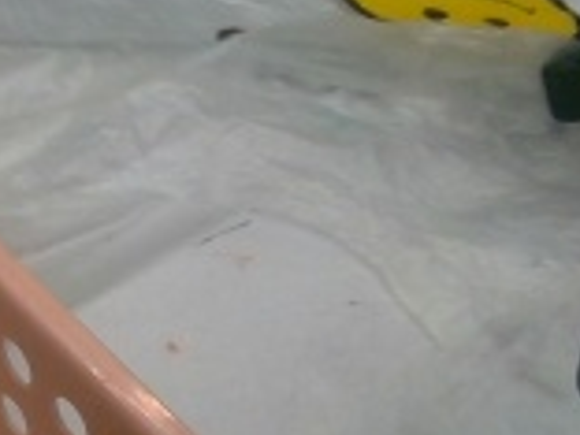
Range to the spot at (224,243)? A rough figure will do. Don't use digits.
twenty-six centimetres
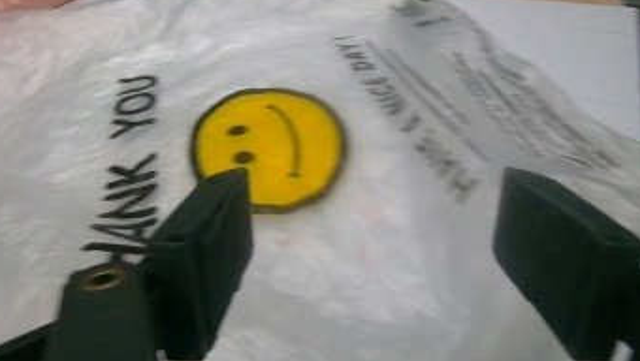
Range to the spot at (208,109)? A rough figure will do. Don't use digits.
twenty-seven centimetres
